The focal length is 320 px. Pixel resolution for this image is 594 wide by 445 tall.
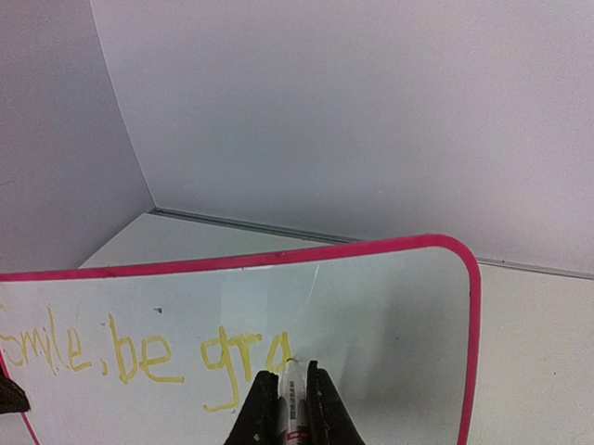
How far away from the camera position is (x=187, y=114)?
1.982 ft

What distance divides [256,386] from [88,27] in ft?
2.783

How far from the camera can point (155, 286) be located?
0.165 m

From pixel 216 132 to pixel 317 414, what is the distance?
1.948 feet

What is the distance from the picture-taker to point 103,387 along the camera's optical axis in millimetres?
172

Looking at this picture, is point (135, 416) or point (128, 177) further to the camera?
point (128, 177)

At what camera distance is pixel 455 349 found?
127 millimetres

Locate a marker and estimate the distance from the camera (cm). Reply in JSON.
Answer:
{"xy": [295, 413], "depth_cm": 7.0}

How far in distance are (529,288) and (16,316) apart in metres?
0.608

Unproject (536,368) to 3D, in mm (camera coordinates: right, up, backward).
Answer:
(298, -175, -282)

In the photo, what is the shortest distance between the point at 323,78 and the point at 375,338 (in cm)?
40.3

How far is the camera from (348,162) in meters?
0.506

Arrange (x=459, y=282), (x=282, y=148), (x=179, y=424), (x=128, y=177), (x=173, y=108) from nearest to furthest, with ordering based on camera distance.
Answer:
(x=459, y=282) → (x=179, y=424) → (x=282, y=148) → (x=173, y=108) → (x=128, y=177)

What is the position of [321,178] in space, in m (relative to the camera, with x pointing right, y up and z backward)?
(0.054, 0.078, -0.547)

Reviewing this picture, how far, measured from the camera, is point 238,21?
441 millimetres

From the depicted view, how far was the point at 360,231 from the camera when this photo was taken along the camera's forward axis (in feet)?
1.878

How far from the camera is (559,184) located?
34.8 centimetres

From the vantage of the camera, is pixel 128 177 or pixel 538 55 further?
pixel 128 177
